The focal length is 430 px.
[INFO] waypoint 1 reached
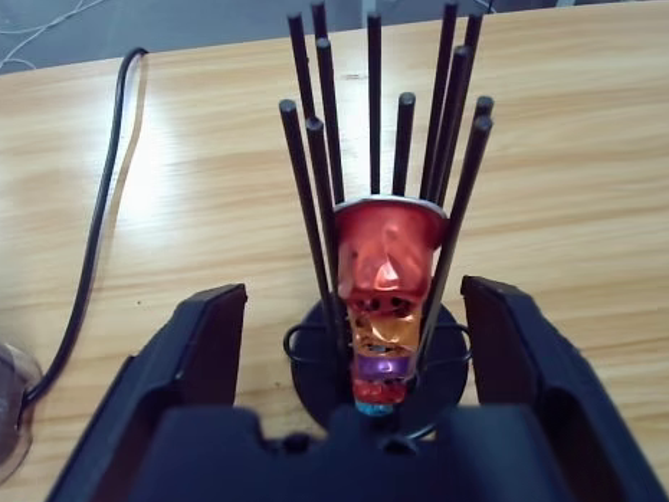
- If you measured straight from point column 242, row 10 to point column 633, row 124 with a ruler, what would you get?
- 193.2 cm
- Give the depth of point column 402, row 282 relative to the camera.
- 10.5 cm
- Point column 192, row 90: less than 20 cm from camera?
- no
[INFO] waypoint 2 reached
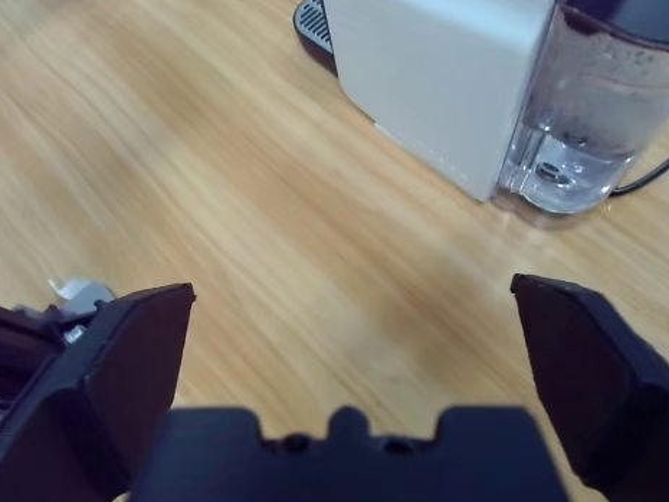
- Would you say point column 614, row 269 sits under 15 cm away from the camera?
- no
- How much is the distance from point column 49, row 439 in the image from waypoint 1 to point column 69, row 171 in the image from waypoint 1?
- 22.7 cm
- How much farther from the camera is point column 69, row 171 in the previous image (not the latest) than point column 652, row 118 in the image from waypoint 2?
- 15.8 cm
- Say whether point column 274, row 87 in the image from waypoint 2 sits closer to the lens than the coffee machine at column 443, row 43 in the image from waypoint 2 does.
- no
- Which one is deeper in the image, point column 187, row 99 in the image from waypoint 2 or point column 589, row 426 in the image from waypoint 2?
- point column 187, row 99 in the image from waypoint 2
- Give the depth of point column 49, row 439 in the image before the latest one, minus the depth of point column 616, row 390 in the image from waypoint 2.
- 17.9 cm
